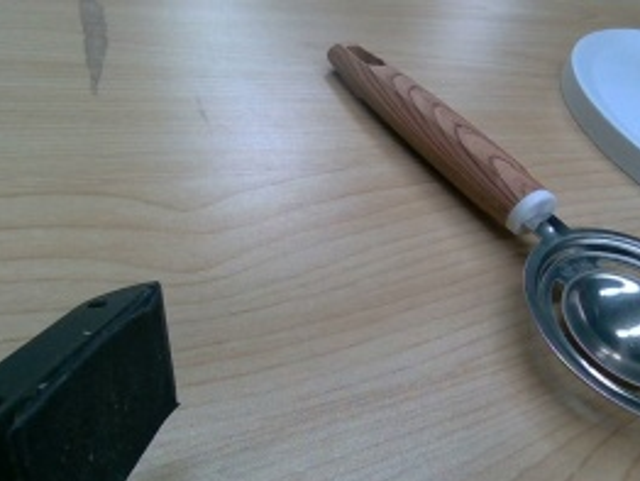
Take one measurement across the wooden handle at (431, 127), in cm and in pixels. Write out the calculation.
Real size ≈ 1.9 cm
Opposite edges: (415, 147), (448, 108)
Apparent size = √((448 - 415)² + (147 - 108)²) = 51 px
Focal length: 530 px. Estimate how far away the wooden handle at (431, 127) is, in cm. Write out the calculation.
Depth = focal length × real size / apparent size = 530 × 1.9 / 51 = 19.7 cm
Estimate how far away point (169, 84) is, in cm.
19.9
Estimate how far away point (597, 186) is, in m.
0.22
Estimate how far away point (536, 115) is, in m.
0.25
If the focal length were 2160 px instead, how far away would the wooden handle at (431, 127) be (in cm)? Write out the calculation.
Depth = focal length × real size / apparent size = 2160 × 1.9 / 51 = 80.5 cm
